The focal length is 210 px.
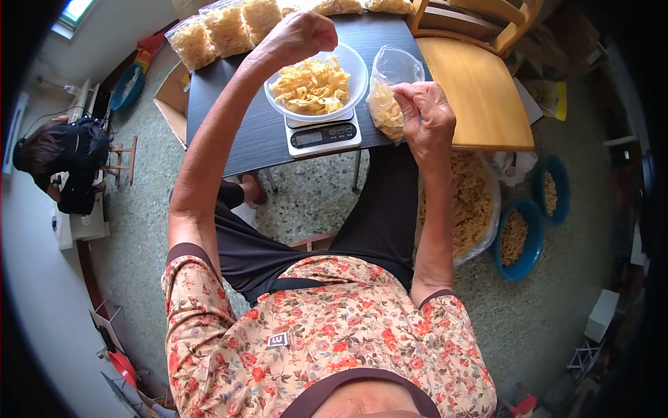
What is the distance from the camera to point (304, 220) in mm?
916

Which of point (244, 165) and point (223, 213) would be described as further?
point (223, 213)

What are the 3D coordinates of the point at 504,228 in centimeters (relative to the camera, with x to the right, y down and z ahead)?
(87.6, 12.1, 81.6)

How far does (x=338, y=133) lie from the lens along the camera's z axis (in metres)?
0.379

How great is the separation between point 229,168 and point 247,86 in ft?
0.766

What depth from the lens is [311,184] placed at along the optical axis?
916 mm

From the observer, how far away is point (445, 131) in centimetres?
22.2

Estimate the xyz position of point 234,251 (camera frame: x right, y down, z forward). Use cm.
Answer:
(-22.7, 10.9, 45.6)

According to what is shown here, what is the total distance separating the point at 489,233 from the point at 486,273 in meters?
0.459

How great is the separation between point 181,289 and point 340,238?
1.298ft

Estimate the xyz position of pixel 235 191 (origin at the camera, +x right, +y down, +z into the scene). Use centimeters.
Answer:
(-34.6, -4.7, 71.7)

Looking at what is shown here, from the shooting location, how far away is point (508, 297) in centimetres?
91.9

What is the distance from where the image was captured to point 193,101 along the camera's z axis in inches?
16.35

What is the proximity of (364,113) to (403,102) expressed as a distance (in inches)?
6.09

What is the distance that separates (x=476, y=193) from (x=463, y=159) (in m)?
0.148

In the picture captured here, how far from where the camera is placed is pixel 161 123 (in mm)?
1020

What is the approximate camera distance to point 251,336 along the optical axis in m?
0.188

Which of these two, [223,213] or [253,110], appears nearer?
[253,110]

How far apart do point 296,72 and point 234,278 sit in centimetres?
46.2

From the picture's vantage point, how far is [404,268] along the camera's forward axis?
0.439 m
